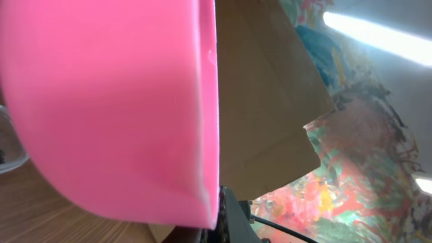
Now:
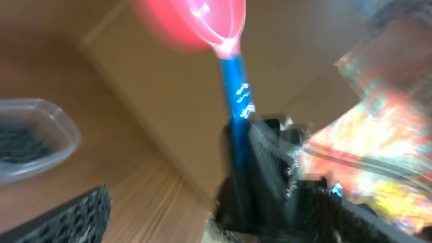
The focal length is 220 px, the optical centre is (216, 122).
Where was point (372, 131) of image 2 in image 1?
[328, 196]
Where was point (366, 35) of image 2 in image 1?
[328, 110]
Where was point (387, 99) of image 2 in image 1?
[343, 168]
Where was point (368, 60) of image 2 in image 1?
[331, 129]
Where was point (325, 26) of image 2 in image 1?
[295, 94]
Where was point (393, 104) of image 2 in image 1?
[348, 174]
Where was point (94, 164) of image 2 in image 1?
[42, 181]
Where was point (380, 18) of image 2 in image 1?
[343, 96]
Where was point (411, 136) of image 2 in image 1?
[361, 206]
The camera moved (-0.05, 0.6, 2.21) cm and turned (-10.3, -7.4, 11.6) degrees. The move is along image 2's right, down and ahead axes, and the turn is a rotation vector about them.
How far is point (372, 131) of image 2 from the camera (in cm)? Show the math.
Same point in image 1: (328, 196)
Lens distortion: small
Without the rotation = (328, 196) rotated by (10.3, 7.4, -11.6) degrees = (371, 131)
Parallax in x = 371 - 372 = -1 px, too small to triangulate
Estimated depth ≈ 260.0 cm
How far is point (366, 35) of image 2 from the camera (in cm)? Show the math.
Same point in image 1: (328, 110)
Lens distortion: small
Without the rotation = (328, 110) rotated by (10.3, 7.4, -11.6) degrees = (362, 39)
Parallax in x = 362 - 366 = -4 px, too small to triangulate
Estimated depth ≈ 70.6 cm
